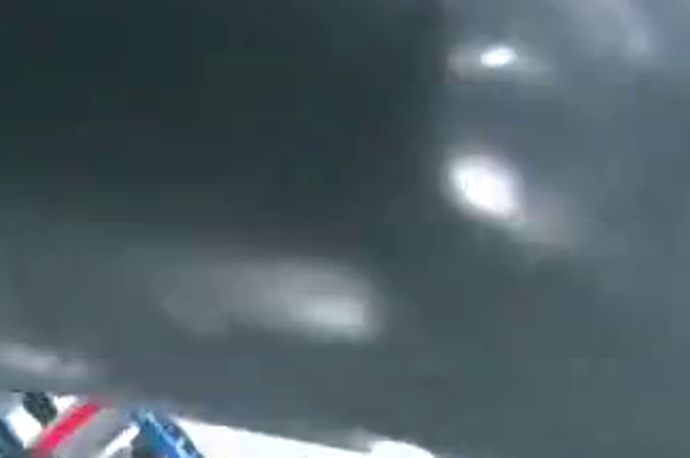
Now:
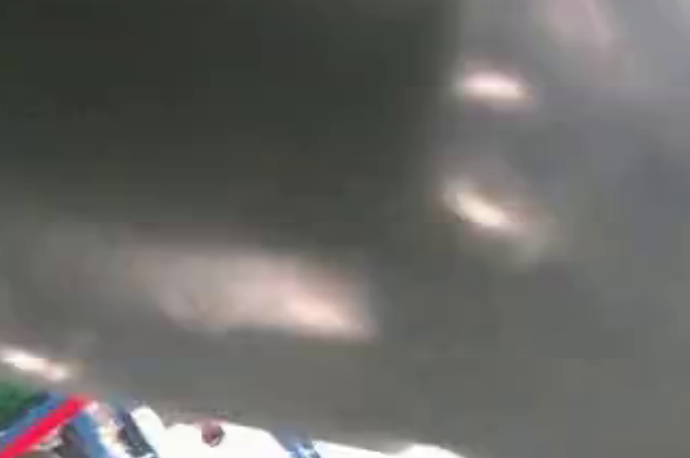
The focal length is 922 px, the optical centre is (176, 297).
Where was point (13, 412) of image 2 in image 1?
out of view
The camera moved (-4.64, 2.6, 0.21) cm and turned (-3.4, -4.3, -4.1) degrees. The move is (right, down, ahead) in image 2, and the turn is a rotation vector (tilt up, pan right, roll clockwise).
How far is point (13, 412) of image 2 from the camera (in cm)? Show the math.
In image 1: out of view, so can't triangulate
Depth ≈ 289.4 cm
